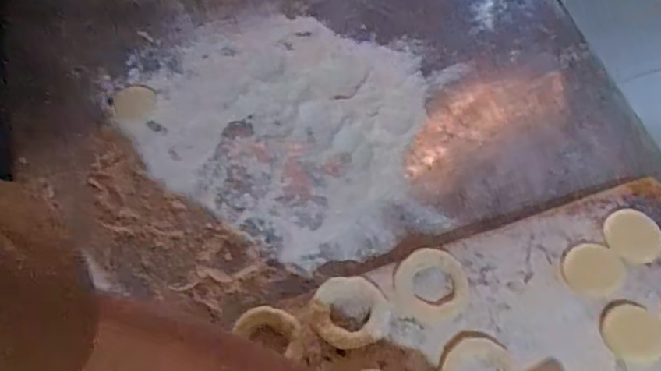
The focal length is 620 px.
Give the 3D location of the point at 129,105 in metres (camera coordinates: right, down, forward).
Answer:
(-0.225, -0.089, 0.691)

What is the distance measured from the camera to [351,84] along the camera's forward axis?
65.4cm

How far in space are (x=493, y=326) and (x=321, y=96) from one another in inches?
11.54

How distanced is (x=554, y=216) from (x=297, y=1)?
397 mm

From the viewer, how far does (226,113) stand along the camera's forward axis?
668 millimetres

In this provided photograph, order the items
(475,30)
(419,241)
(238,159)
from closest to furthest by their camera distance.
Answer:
(419,241), (238,159), (475,30)

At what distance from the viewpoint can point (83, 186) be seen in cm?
63.7

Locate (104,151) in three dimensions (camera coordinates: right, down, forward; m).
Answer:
(-0.243, -0.037, 0.665)

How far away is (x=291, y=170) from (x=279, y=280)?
0.388 feet

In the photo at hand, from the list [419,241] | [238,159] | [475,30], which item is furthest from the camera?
[475,30]

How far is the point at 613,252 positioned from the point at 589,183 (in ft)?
0.28

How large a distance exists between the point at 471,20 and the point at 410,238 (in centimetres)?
28.9

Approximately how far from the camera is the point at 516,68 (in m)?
0.67

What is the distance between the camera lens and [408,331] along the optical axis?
0.52 meters

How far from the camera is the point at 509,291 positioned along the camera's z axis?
0.53 metres

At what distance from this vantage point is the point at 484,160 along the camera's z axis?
0.63 meters

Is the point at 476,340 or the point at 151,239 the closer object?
the point at 476,340

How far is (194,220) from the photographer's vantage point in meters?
0.61

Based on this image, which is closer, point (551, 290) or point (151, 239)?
point (551, 290)

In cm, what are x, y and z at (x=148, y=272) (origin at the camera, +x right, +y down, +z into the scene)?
(-17.1, 8.2, 57.9)

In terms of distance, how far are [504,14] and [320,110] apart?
0.822ft

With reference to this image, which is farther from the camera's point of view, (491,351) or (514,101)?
(514,101)

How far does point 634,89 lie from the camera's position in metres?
1.81
